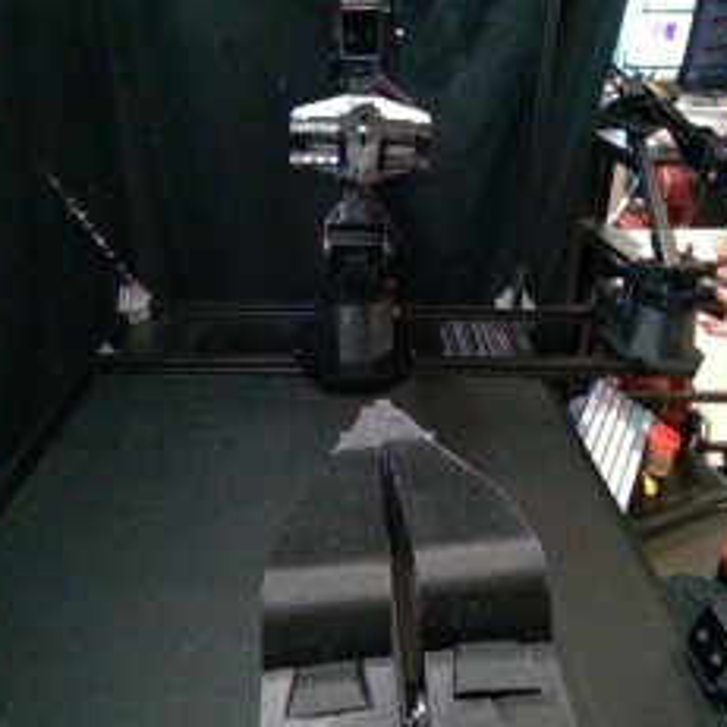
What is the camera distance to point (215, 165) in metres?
1.11

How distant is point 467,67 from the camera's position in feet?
3.46

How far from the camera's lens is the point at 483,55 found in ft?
3.42

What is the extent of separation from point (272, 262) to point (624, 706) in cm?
94.7

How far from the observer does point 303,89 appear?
105.7cm

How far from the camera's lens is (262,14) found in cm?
100.7

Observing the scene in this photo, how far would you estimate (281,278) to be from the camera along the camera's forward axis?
1.18 m

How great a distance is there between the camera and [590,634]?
0.52 m

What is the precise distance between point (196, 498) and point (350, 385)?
30.0 cm

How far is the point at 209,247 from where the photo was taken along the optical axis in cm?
116.0

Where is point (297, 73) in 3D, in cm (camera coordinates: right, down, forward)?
(-14.2, -46.5, 104.7)

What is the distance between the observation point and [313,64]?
3.415 ft

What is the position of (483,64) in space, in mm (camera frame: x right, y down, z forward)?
(256, -480, 1043)

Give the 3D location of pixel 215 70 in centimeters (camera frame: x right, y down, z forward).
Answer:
(-31.6, -46.9, 104.1)
